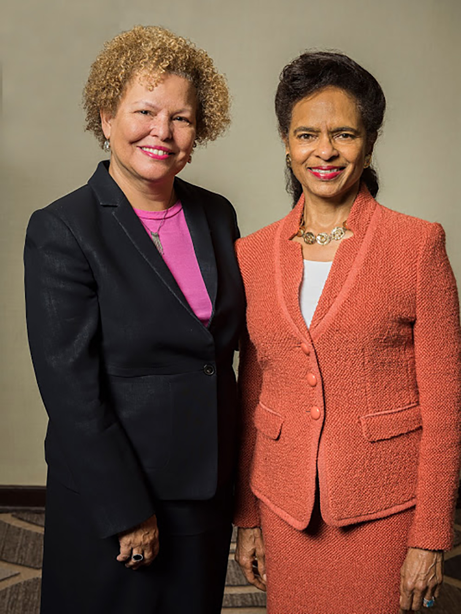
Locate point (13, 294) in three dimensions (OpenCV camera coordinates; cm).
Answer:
(-106, -6, 353)

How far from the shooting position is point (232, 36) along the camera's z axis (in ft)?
11.0

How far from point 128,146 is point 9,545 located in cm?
230

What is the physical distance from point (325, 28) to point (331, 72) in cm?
182

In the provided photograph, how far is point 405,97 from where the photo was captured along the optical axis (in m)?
3.44

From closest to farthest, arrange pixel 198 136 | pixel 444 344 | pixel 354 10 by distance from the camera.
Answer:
pixel 444 344
pixel 198 136
pixel 354 10

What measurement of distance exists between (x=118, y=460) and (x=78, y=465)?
9 centimetres

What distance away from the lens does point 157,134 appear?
5.53 ft

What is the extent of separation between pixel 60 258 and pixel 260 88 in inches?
80.6

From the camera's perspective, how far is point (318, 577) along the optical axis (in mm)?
1719

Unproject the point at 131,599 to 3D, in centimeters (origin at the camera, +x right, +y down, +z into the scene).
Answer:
(-24, 72, 179)

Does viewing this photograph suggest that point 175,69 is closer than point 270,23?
Yes

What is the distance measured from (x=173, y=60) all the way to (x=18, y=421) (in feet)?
8.00

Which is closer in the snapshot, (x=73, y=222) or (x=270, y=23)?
(x=73, y=222)

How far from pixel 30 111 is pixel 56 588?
7.44ft

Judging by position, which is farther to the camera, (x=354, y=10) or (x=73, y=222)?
(x=354, y=10)

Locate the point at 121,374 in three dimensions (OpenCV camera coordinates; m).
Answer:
(-0.25, 0.16, 1.69)

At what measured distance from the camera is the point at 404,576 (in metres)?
1.64

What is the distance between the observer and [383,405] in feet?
5.29

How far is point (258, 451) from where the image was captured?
1.83 meters

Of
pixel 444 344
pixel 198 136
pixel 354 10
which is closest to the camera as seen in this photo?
pixel 444 344

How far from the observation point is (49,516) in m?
1.87

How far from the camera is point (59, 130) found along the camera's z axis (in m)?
3.38
